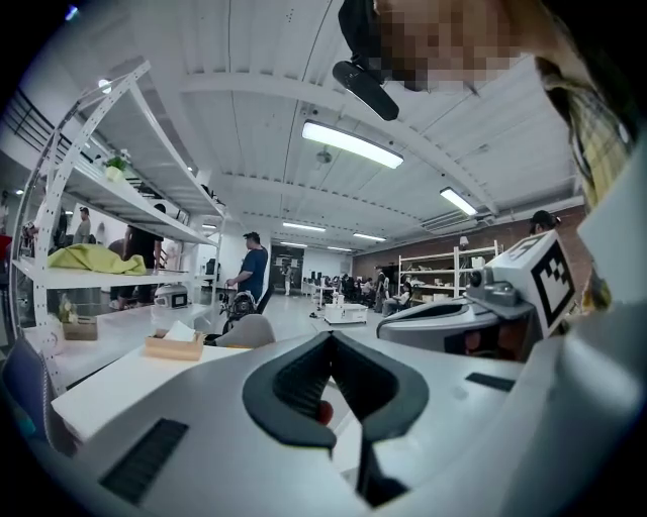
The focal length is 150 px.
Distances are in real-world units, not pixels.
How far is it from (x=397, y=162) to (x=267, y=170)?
217.0cm

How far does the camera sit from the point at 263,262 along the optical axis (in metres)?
2.157

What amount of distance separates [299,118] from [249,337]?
2360mm

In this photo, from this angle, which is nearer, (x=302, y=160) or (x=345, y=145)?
(x=345, y=145)

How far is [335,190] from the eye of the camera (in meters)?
3.030

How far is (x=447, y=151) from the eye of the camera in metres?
1.559

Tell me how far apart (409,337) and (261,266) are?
7.418 feet

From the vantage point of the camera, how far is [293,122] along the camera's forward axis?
4.965 ft

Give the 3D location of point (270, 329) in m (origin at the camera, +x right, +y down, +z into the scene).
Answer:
(-0.421, 0.545, 1.074)

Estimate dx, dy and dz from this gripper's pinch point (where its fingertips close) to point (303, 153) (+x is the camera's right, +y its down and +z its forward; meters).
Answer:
(-0.341, -1.675, 1.968)

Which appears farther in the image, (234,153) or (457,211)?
(457,211)

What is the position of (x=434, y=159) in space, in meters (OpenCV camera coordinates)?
(1.437, -1.323, 1.556)

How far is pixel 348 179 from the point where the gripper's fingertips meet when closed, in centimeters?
298.4

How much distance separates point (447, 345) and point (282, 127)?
2409 millimetres

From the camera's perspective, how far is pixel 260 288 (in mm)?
2172

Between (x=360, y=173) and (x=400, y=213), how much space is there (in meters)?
1.925

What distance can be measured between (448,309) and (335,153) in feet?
8.263

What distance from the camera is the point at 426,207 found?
10.523ft

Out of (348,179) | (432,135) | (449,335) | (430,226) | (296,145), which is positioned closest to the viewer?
(449,335)

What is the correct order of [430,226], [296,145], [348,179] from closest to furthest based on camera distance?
[296,145] → [348,179] → [430,226]

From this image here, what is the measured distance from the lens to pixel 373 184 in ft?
8.834

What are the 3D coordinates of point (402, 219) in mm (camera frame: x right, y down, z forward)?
(2103, -1067, 3831)

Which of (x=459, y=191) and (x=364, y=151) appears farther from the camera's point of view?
(x=459, y=191)

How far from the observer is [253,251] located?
2101mm

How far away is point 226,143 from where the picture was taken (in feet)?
5.772

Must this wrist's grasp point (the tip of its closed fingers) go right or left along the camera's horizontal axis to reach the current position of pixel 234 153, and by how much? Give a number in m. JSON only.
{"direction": "left", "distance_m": 1.500}
